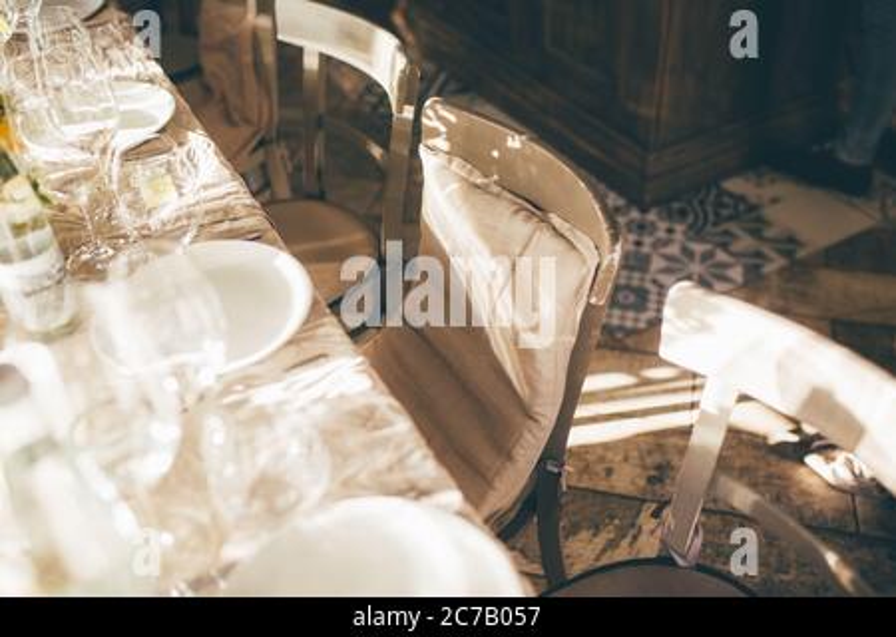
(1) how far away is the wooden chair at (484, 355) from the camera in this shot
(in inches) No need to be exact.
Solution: That's 73 in.
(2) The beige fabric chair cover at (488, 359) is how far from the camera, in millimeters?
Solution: Close to 1849 mm.
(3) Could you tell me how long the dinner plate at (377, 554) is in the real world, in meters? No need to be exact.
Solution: Probably 0.25 m.
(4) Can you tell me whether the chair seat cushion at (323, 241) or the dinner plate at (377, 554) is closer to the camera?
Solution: I'd say the dinner plate.
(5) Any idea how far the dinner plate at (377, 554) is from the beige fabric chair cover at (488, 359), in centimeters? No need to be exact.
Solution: Somewhere around 50 cm.
